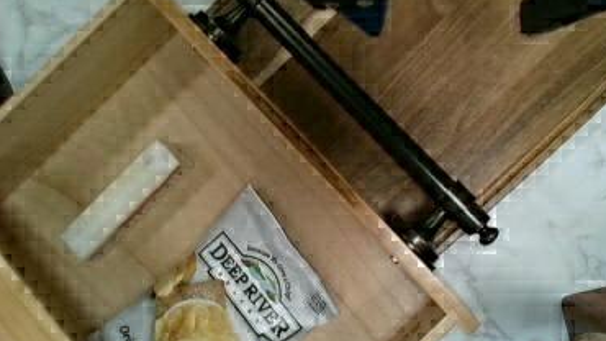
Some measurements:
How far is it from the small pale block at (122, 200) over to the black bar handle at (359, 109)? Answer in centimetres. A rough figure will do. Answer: Approximately 21 cm.
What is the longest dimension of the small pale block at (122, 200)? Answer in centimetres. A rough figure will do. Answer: Estimated 11 cm.
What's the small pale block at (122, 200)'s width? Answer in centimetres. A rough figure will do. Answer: I'd put it at 3 cm.
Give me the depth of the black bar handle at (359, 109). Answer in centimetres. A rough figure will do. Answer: Close to 38 cm.
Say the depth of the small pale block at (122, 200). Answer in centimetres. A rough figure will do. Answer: Close to 42 cm.
